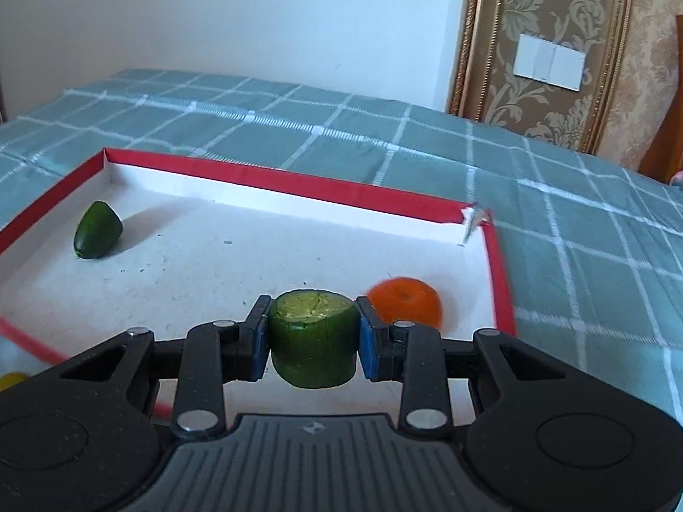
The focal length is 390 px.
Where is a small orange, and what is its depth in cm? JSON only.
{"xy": [403, 301], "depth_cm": 18.7}
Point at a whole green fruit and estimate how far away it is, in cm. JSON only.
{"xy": [96, 230], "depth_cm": 22.9}
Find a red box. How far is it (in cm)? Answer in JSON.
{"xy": [234, 170], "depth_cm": 29.4}
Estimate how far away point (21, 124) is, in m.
0.44
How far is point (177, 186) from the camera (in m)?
0.30
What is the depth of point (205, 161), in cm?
29.8
